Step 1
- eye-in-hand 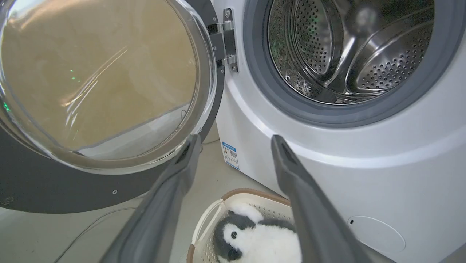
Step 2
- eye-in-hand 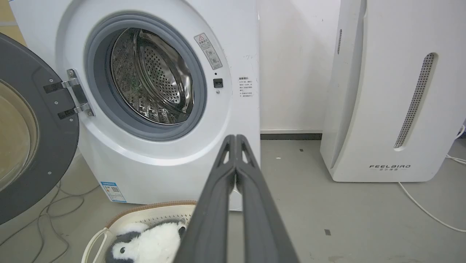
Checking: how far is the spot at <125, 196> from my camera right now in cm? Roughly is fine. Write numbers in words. sixty-eight centimetres
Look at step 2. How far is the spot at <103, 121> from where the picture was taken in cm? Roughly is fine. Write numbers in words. fifty-four centimetres
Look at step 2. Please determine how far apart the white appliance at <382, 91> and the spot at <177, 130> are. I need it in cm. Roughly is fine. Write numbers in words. sixty centimetres
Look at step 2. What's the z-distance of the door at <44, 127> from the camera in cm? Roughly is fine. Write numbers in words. forty-three centimetres
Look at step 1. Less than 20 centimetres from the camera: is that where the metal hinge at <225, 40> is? no
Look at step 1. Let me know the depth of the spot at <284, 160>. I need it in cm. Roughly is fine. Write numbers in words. nine centimetres
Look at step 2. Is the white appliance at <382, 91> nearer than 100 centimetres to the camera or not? yes
